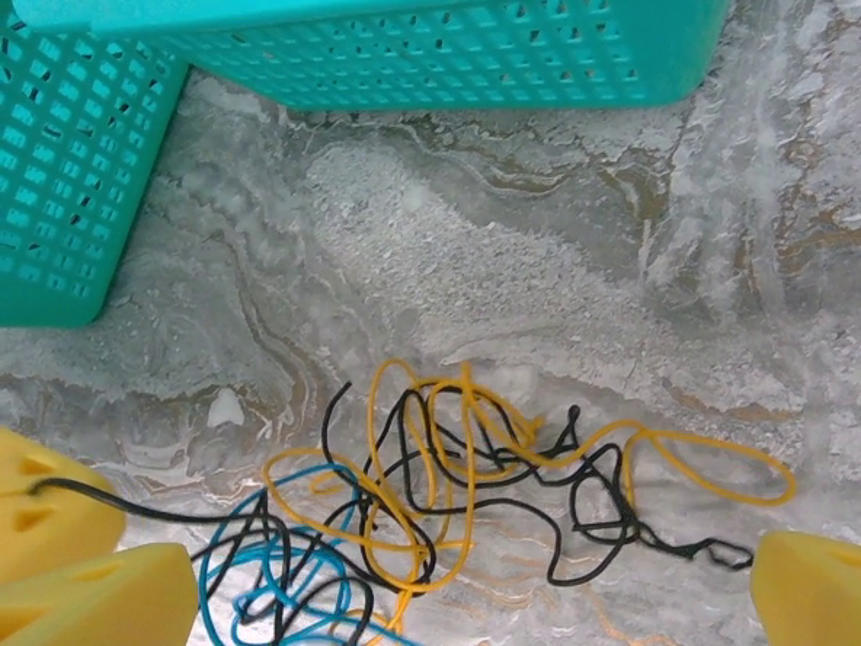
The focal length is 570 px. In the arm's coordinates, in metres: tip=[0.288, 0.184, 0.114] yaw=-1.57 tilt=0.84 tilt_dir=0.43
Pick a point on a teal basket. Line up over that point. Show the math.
Teal basket: pixel (437, 58)
Going straight down, the gripper lands at: (604, 544)
Gap right in the picture ≈ -0.029 m
Gap up in the picture ≈ 0.153 m
Picture right, in the arm's axes = (cos(yaw), sin(yaw)) = (cos(-1.57), sin(-1.57)) = (0.001, -1.000)
Picture up, in the arm's axes = (-sin(yaw), cos(yaw)) = (1.000, 0.001)
Move = gap right · picture right + gap up · picture up = -0.029 · (0.001, -1.000) + 0.153 · (1.000, 0.001) = (0.153, 0.029) m
Target = tip + move = (0.288, 0.184) + (0.153, 0.029) = (0.441, 0.213) m
Length of the move = √(0.153² + 0.029²) = 0.156 m
Lined up before moving (within 0.02 m)? 0.156 ≥ 0.02, so no
